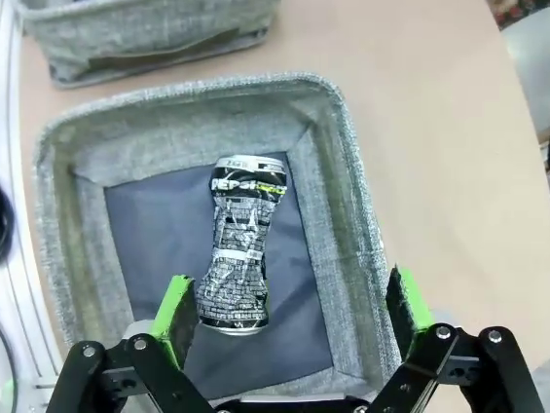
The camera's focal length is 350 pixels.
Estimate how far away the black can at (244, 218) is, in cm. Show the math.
True size ≈ 13.1 cm
Edges: (230, 332), (252, 156)
Size in the image = √((252 - 230)² + (332 - 156)²) = 177 px
Depth = focal length · true size / size in the image = 350 · 13.1 / 177 = 25.9 cm
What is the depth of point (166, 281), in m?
0.278
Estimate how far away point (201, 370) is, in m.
0.274
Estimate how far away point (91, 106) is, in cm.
20.6
